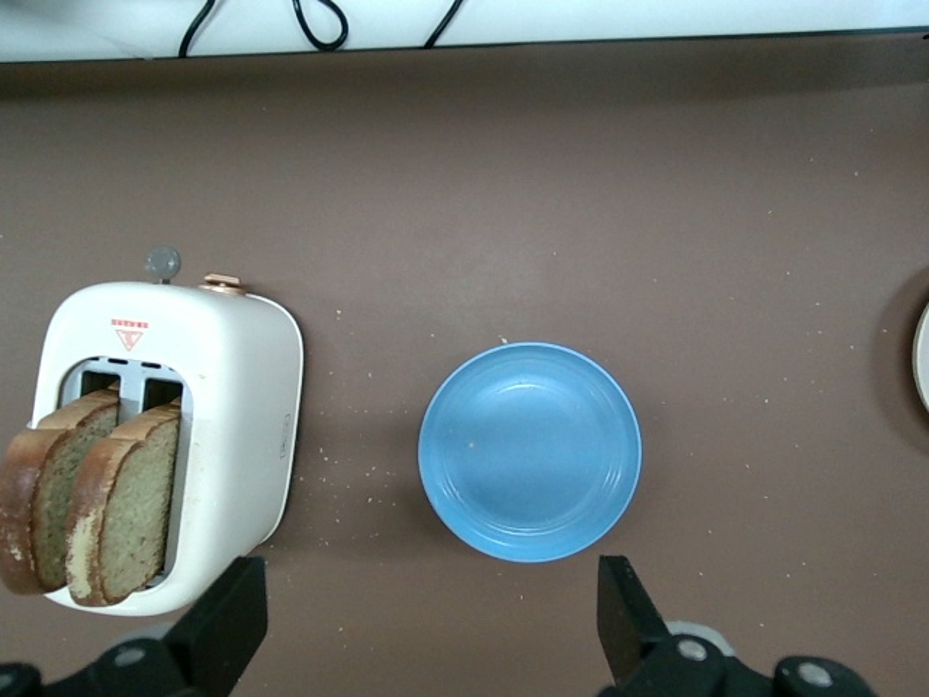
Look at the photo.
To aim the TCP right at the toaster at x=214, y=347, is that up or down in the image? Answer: up
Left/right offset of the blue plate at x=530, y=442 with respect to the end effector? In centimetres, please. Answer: right 6.6cm
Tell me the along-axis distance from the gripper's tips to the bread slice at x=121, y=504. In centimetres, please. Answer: approximately 14.5cm
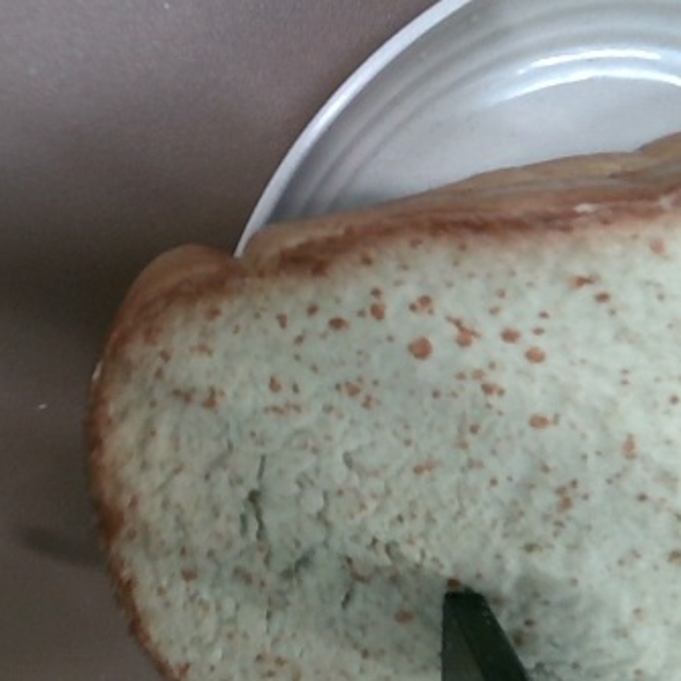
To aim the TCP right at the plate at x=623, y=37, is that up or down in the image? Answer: up
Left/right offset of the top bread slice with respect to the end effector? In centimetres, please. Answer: right 6.6cm
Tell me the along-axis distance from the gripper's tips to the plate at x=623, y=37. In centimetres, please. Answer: approximately 2.1cm
